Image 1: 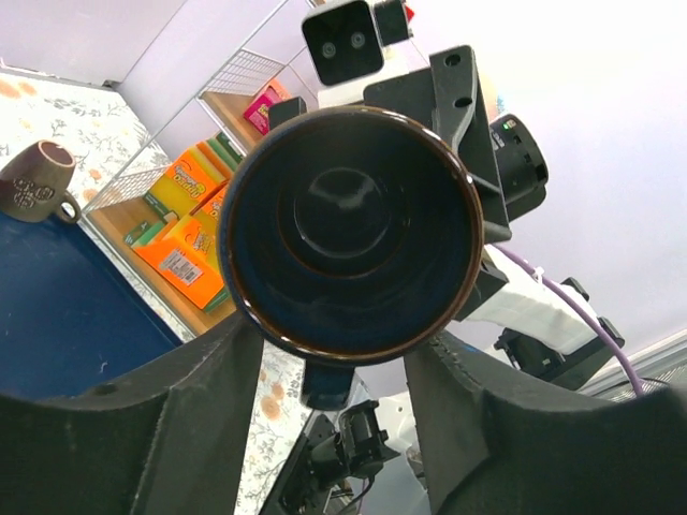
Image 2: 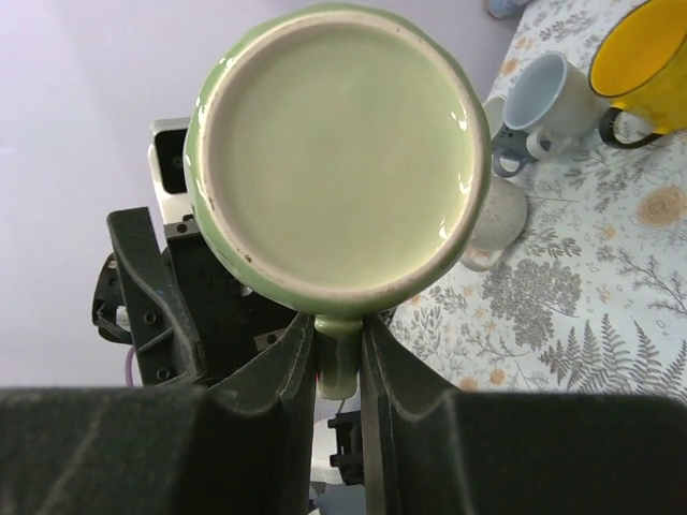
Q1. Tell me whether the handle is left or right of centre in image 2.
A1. Right

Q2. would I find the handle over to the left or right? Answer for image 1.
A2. Left

